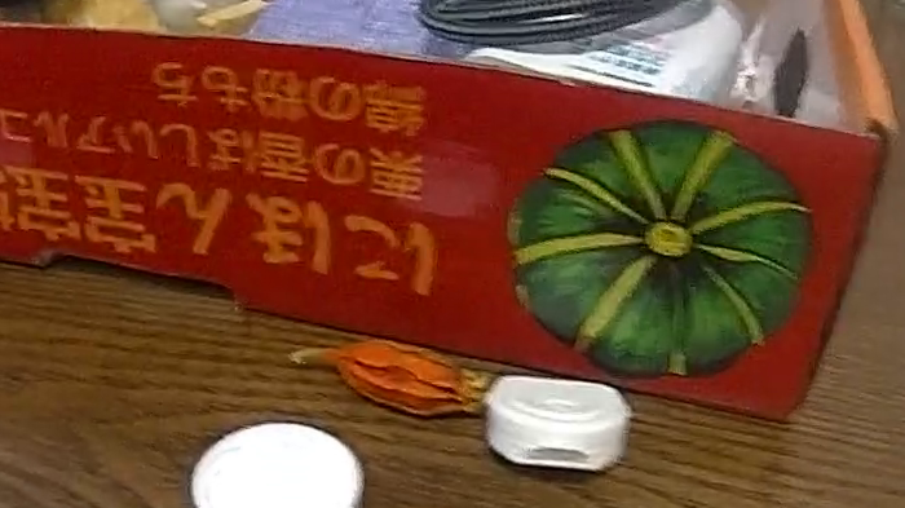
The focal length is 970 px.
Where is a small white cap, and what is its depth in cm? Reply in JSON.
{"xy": [279, 489], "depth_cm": 17.6}
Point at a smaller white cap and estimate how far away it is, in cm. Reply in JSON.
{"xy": [538, 424], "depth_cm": 18.5}
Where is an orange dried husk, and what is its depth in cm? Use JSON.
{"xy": [402, 378], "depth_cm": 20.4}
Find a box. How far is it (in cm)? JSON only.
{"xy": [625, 238], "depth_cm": 18.9}
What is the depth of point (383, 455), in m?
0.199
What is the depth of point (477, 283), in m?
0.207
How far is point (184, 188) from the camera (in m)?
0.214
